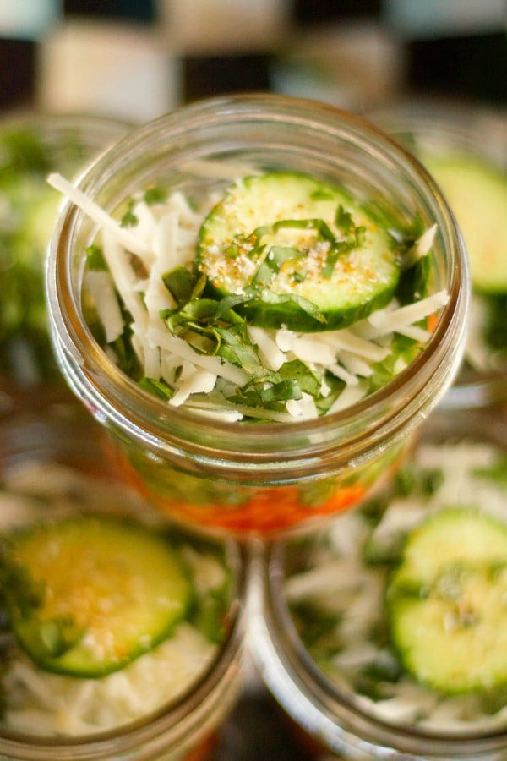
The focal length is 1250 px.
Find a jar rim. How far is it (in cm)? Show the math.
Location: (267, 432)
Edges: (51, 303), (463, 320)
Size in the image = √((463 - 51)² + (320 - 303)²) = 412 px
Real size ≈ 7.9 cm
Distance = focal length · real size / size in the image = 1250 · 7.9 / 412 = 24.0 cm
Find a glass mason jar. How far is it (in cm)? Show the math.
Location: (243, 450)
Edges: (247, 534), (267, 95)
Size in the image = √((267 - 247)² + (534 - 95)²) = 439 px
Real size ≈ 8.8 cm
Distance = focal length · real size / size in the image = 1250 · 8.8 / 439 = 25.1 cm
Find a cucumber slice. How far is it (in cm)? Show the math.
Location: (297, 254)
Edges: (202, 227), (396, 282)
Size in the image = √((396 - 202)² + (282 - 227)²) = 202 px
Real size ≈ 4.0 cm
Distance = focal length · real size / size in the image = 1250 · 4.0 / 202 = 24.8 cm
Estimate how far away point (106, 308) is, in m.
0.25
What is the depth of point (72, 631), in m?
0.28
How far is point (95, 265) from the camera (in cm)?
25.5
